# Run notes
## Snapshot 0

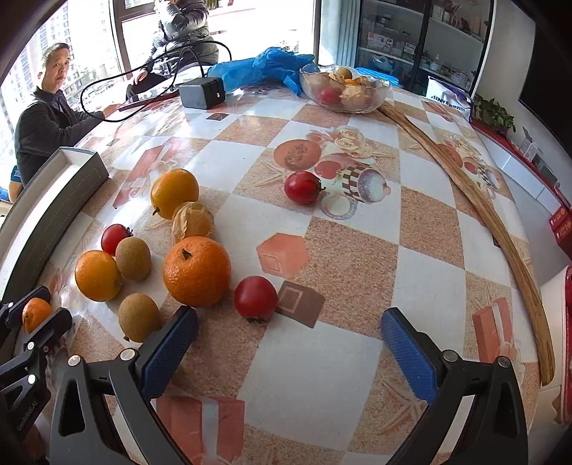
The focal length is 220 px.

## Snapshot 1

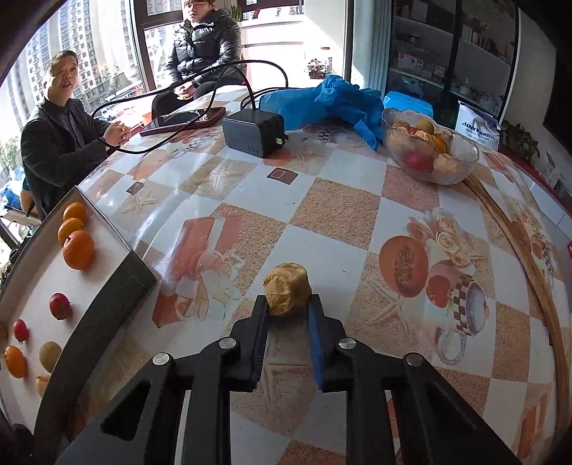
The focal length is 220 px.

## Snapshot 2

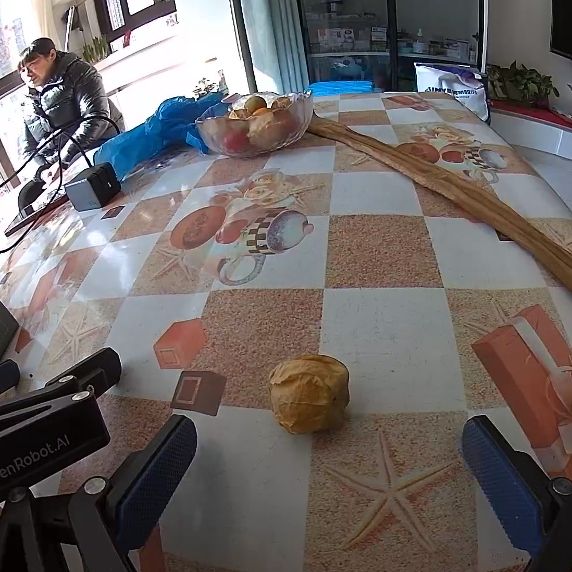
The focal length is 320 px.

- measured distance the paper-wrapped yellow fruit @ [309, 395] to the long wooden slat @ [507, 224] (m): 0.158
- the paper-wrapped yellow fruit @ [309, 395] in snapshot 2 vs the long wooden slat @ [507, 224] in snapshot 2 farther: long wooden slat
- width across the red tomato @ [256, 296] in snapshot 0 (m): 0.022
